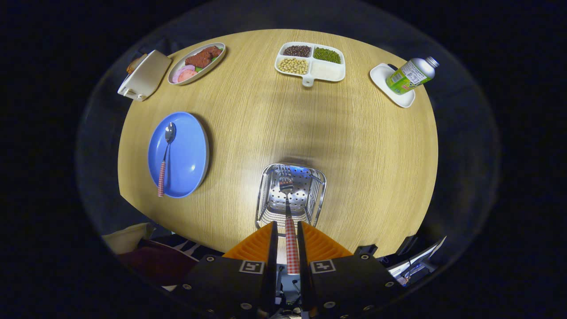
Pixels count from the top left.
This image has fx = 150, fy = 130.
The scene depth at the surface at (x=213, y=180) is 26 centimetres.
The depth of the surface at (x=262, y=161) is 26 centimetres.
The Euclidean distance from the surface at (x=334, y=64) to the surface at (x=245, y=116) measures 24 centimetres.
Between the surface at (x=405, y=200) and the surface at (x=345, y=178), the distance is 19 centimetres.
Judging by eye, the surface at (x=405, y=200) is 25 centimetres from the camera.
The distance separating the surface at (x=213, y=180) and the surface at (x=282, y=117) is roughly 19 centimetres.
